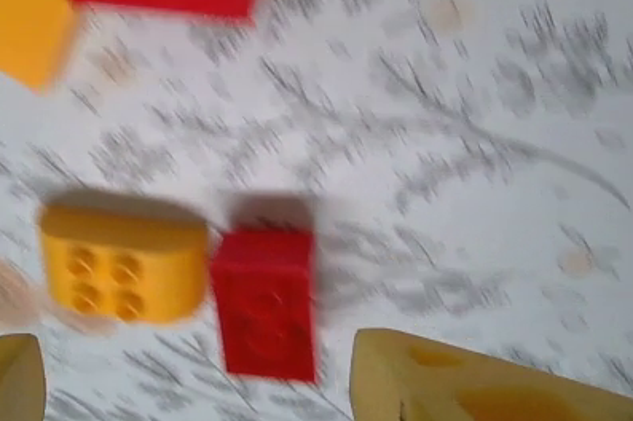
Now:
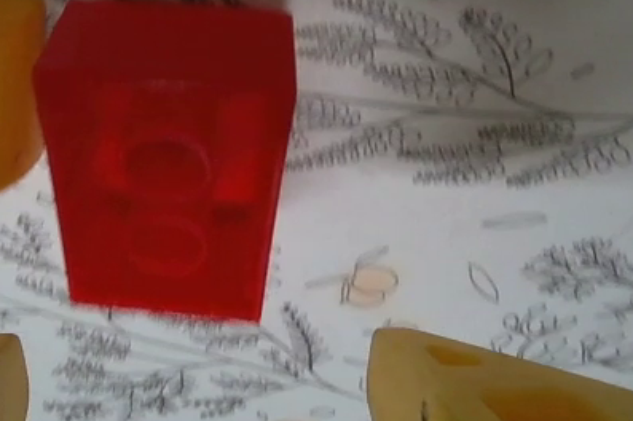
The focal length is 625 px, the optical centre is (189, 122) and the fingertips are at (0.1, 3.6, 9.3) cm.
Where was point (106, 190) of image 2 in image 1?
[239, 314]
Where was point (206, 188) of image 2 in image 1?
[283, 315]
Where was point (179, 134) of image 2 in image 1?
[269, 290]
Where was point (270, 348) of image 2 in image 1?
out of view
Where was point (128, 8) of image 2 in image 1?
[246, 234]
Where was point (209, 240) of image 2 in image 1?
[285, 338]
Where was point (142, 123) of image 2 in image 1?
[253, 285]
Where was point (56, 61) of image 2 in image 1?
[219, 260]
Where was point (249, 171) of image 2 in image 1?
[297, 304]
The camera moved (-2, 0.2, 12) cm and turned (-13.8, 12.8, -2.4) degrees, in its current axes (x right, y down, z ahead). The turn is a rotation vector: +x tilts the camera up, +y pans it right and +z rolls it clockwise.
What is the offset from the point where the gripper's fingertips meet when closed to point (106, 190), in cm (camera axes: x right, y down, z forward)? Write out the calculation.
In image 1: (239, 314)
Lens distortion: small
Without the rotation = (239, 314) rotated by (13.8, -12.8, 2.4) degrees = (94, 157)
Disparity in y = 157 - 190 = -33 px
Pixels from centre = 157 - 122 = 35 px
Depth = (focal length × move down - pixels from centre × move ahead) / disparity = (625 × 0.2 - 35 × 12) / (-33) = (125 - 420) / (-33) = -295 / (-33) = 8.9 cm
Right of the camera = (x - centre x) × depth / focal length = (106 - 189) × 8.9 / 625 = -1.2 cm
Down from the camera = (y - centre y) × depth / focal length = (190 - 122) × 8.9 / 625 = 1.0 cm
From the fingertips = (right, down, depth) - fingertips = (-1.2, 1.0, 8.9) - (0.1, 3.6, 9.3) = (-1.3, -2.6, -0.4) cm
Between the fingers? no
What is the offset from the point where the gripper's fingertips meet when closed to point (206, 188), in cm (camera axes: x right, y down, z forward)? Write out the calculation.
In image 1: (283, 315)
Lens distortion: small
Without the rotation = (283, 315) rotated by (13.8, -12.8, 2.4) degrees = (136, 158)
Disparity in x = 136 - 206 = -70 px
Pixels from centre = 136 - 189 = -53 px
Depth = (focal length × move right - pixels from centre × move ahead) / disparity = (625 × (-2) - (-53) × 12) / (-70) = (-1250 - (-636)) / (-70) = -614 / (-70) = 8.8 cm
Right of the camera = (x - centre x) × depth / focal length = (206 - 189) × 8.8 / 625 = 0.2 cm
Down from the camera = (y - centre y) × depth / focal length = (188 - 122) × 8.8 / 625 = 0.9 cm
From the fingertips = (right, down, depth) - fingertips = (0.2, 0.9, 8.8) - (0.1, 3.6, 9.3) = (0.1, -2.7, -0.5) cm
Between the fingers? no
